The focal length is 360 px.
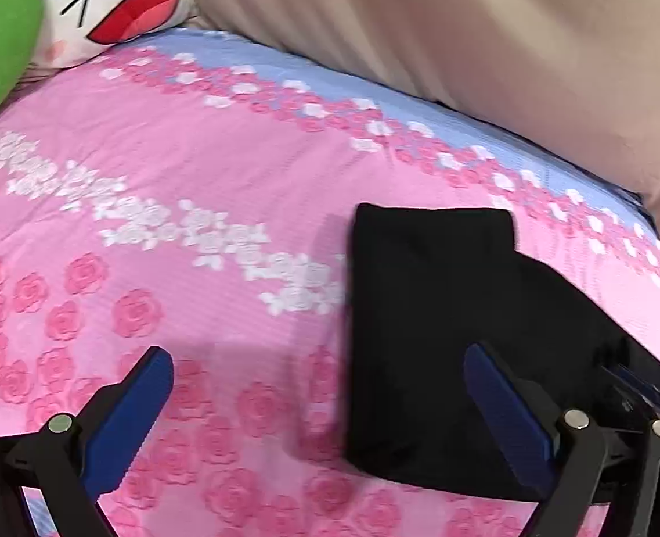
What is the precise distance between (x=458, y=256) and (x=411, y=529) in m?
0.235

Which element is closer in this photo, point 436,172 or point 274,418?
point 274,418

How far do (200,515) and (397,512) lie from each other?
121 millimetres

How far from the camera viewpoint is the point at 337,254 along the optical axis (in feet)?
1.008

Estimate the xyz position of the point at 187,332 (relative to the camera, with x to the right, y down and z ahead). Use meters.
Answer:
(-0.098, 0.046, 0.231)

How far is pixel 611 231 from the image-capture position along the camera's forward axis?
18.87 inches

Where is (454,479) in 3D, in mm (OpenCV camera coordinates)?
(85, 144, 200)

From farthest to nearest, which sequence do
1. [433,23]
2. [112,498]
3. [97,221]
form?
1. [433,23]
2. [97,221]
3. [112,498]

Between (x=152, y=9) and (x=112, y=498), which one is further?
(x=152, y=9)

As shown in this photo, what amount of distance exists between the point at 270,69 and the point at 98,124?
0.954ft

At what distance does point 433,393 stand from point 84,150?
0.404 metres

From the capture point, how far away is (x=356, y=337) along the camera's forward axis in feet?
0.835

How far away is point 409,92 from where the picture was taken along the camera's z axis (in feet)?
1.760

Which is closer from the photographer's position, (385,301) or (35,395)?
(35,395)

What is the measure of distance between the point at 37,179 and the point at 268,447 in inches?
12.97

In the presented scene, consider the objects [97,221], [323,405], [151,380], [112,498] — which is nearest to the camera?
[151,380]

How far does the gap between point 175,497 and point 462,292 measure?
0.269 m

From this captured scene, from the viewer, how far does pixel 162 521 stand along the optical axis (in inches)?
5.96

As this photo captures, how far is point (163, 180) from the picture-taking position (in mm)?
307

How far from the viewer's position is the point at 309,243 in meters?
0.307

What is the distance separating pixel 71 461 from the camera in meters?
0.053

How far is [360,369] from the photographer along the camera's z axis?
9.44 inches

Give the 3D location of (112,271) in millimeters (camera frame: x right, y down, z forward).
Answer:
(-167, 5, 239)
